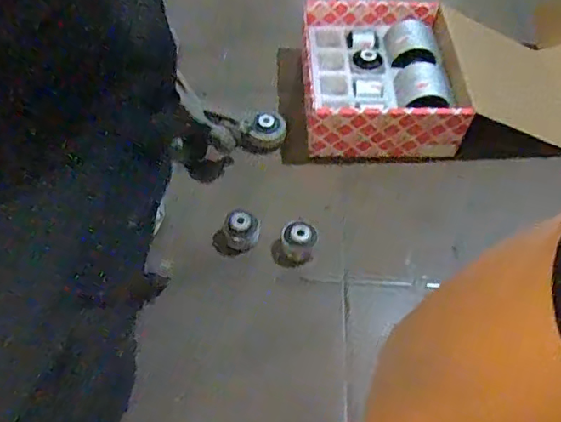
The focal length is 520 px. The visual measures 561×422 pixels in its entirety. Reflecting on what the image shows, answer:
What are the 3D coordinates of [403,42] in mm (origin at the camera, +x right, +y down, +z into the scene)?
(192, -262, 806)

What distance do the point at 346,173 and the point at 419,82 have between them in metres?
0.17

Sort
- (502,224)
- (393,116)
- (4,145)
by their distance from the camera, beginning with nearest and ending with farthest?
(4,145), (393,116), (502,224)

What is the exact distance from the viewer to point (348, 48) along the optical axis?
833 millimetres

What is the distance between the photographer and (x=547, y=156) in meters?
0.73

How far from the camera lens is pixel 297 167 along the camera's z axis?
77.5 centimetres

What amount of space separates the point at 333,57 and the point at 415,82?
0.14 m

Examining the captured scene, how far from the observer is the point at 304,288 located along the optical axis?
2.089ft

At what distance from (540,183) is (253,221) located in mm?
428

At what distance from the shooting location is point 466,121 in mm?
703

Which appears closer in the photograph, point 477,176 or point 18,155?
point 18,155

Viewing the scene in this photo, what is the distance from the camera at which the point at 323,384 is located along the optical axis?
0.60m

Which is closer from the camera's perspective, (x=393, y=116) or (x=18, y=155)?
(x=18, y=155)

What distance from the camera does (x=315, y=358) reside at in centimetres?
61.1

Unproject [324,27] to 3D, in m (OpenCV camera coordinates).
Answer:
(0.070, -0.294, 0.827)

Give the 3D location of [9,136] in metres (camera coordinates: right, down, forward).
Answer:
(-0.308, -0.085, 0.587)

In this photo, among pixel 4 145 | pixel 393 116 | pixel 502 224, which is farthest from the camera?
pixel 502 224

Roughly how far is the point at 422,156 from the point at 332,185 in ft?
0.45

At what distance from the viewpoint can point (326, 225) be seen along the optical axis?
0.81 metres

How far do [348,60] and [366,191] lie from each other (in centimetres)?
20.7

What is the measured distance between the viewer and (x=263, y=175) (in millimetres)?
775

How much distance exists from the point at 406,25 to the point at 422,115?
0.21 metres

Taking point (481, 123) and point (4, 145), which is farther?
point (481, 123)
